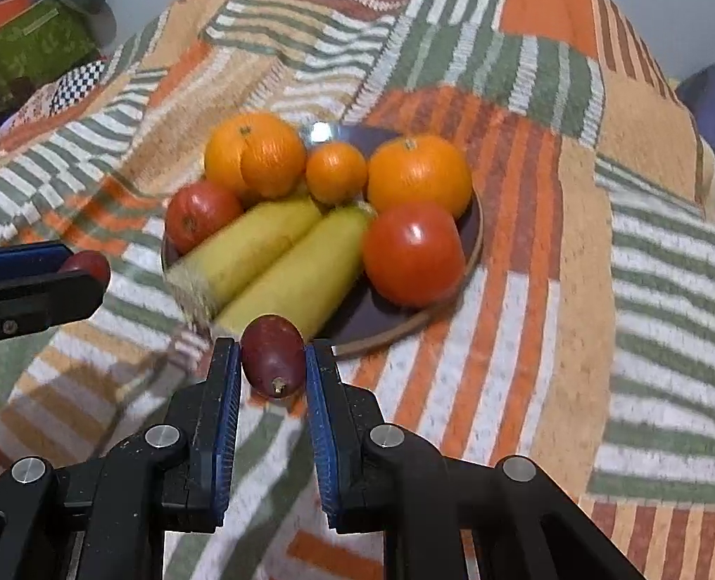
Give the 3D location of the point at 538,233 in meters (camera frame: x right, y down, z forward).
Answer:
(0.108, -0.030, 0.241)

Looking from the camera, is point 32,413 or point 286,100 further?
point 286,100

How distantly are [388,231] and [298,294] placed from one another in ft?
0.159

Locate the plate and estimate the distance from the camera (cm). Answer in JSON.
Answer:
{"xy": [474, 233], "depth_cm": 23.0}

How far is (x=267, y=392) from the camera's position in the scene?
0.376ft

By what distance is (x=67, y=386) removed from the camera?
0.660ft

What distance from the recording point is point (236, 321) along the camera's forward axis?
16.5 cm

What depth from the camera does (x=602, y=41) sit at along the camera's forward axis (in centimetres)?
36.9

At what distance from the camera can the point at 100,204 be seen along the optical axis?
0.935 ft

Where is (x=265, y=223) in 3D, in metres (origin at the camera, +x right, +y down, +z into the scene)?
(-0.046, -0.034, 0.213)

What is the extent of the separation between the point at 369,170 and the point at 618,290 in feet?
0.520

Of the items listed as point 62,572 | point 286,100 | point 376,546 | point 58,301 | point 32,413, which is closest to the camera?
point 62,572

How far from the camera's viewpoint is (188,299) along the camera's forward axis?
0.192 metres

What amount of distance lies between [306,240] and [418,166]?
0.070 meters

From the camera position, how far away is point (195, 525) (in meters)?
0.066

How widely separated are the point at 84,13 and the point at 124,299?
1518 millimetres

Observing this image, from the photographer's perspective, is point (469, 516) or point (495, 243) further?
point (495, 243)

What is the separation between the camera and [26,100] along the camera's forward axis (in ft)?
2.655
